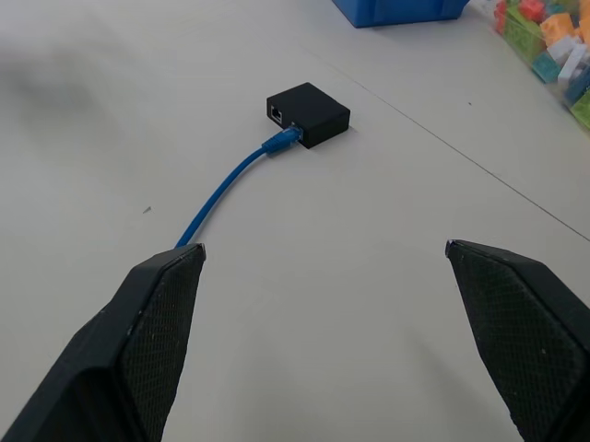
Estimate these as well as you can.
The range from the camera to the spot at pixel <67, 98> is 316 millimeters.
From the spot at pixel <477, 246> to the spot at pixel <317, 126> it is 198 millimeters.
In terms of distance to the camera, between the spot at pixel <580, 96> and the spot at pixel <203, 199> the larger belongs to the spot at pixel <580, 96>.
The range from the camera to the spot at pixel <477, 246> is 94 millimeters.
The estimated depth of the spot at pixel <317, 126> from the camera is 274 millimeters.
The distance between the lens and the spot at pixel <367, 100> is 332 millimeters.
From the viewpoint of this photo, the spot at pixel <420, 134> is 303 millimeters away.
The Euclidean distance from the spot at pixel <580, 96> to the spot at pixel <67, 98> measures 461 millimeters.
